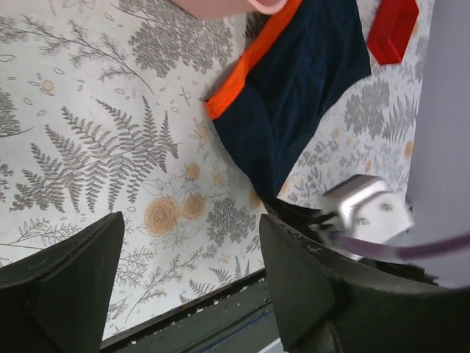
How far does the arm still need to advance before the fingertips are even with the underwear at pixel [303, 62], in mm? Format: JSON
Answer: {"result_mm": 284}
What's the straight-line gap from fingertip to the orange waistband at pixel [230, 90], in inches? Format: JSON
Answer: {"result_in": 8}
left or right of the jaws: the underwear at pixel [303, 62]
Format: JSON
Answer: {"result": "right"}
